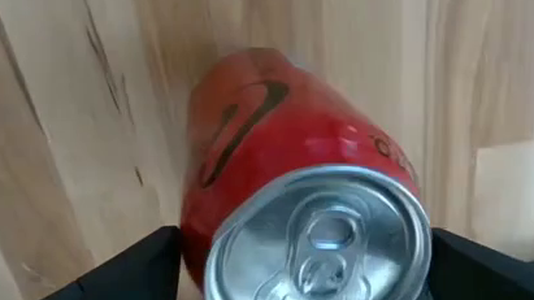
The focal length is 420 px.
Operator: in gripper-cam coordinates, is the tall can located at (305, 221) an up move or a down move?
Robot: Up
